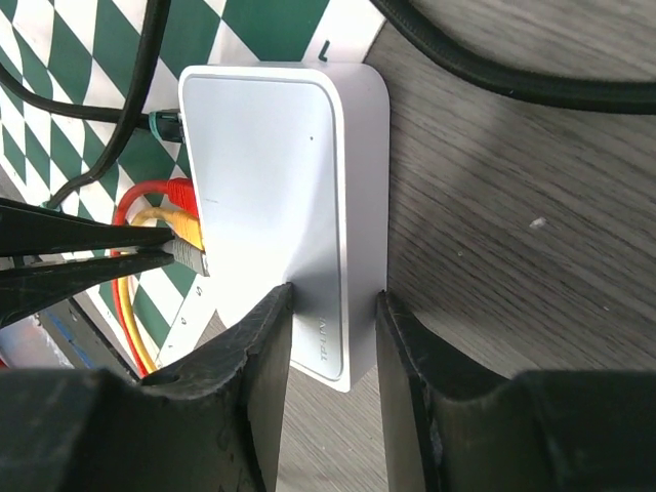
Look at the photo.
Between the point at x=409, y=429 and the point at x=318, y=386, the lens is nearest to the point at x=409, y=429.
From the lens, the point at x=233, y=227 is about 6.2 inches away.
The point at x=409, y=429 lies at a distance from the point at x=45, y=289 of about 6.2 inches.
